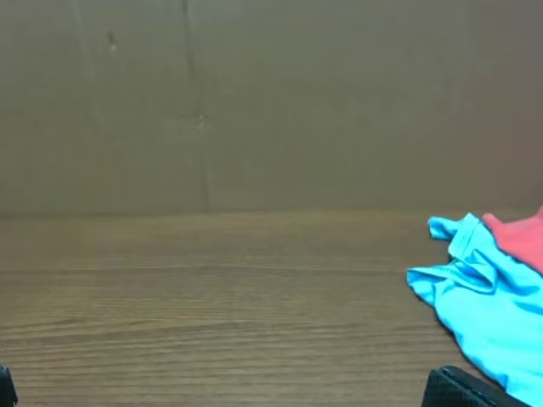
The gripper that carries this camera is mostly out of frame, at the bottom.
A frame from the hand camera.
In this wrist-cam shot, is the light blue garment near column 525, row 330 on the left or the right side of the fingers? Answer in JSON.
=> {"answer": "right"}
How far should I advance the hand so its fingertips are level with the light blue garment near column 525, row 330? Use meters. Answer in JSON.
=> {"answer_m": 0.217}
